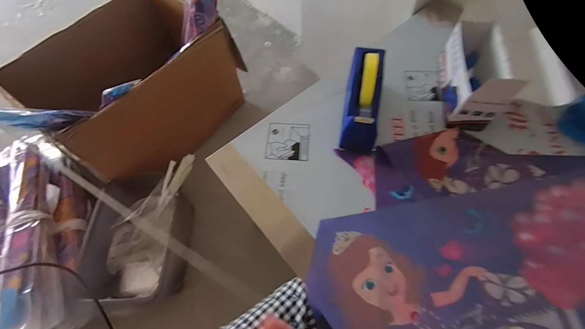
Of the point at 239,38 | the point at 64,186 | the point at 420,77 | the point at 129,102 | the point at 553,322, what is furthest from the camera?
the point at 239,38

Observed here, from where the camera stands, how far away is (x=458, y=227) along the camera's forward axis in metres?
0.482

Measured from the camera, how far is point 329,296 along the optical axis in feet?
1.460

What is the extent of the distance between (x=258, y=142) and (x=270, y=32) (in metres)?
1.073

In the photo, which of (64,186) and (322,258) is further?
(64,186)

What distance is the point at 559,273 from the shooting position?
44.2 centimetres

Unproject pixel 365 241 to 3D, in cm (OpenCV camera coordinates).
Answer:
(13.0, 13.7, 47.4)

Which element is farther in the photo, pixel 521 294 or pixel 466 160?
pixel 466 160

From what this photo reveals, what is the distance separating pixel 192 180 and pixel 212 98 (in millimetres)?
331

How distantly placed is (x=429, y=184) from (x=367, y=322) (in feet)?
0.902

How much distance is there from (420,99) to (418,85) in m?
0.045

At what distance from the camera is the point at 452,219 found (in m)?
0.488

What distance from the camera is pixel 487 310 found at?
0.421 metres

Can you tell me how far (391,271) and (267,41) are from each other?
1.300m

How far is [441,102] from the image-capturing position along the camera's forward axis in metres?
0.611

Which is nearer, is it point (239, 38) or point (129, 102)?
point (129, 102)

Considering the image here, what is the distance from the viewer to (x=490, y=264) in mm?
451

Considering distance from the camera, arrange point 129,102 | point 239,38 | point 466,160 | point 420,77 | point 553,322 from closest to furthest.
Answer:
point 553,322
point 466,160
point 420,77
point 129,102
point 239,38

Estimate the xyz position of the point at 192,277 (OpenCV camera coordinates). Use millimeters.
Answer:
(-339, 383, 901)

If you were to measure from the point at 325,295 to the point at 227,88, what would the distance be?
2.906ft

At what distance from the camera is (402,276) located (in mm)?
445

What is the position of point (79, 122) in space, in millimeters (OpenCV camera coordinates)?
(-558, -111, 699)

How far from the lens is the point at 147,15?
3.201 ft
